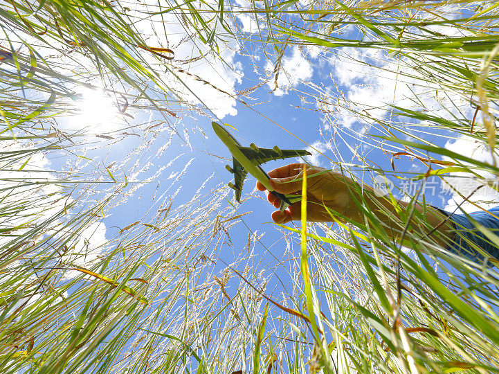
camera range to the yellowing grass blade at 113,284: 433 mm.
